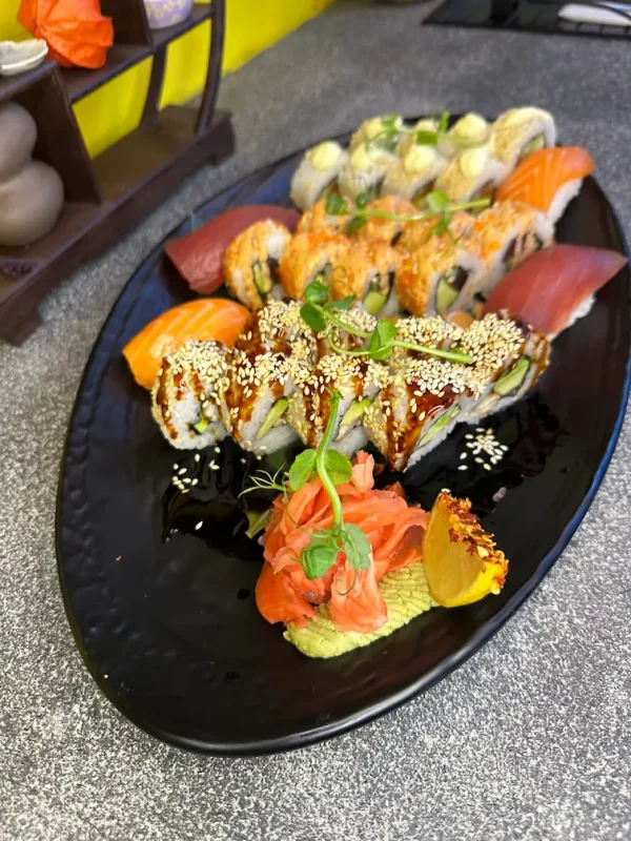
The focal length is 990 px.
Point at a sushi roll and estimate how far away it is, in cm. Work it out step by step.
Pixel: (267, 376)
Opposite edges: (248, 449), (286, 303)
Size in pixels = sqrt((286 - 248)^2 + (449 - 303)^2) = 151 px
Physical size: about 5.3 cm
Distance = focal length * physical size / size in pixels = 990 * 5.3 / 151 = 34.7 cm
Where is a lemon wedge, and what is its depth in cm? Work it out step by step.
Pixel: (460, 555)
Opposite edges: (443, 491), (473, 600)
Size in pixels = sqrt((473 - 443)^2 + (600 - 491)^2) = 113 px
Physical size: about 3.4 cm
Distance = focal length * physical size / size in pixels = 990 * 3.4 / 113 = 29.8 cm
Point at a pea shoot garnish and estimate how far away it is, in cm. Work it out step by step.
Pixel: (329, 480)
Opposite edges: (331, 394), (333, 562)
Size in pixels = sqrt((333 - 331)^2 + (562 - 394)^2) = 168 px
Physical size: about 5.0 cm
Distance = focal length * physical size / size in pixels = 990 * 5.0 / 168 = 29.5 cm
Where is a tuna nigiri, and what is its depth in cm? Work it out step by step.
Pixel: (217, 242)
Opposite edges: (178, 270), (287, 207)
Size in pixels = sqrt((287 - 178)^2 + (270 - 207)^2) = 126 px
Physical size: about 5.2 cm
Distance = focal length * physical size / size in pixels = 990 * 5.2 / 126 = 40.9 cm
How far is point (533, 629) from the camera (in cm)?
30.9
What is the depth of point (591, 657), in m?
0.301
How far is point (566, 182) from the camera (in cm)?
40.5
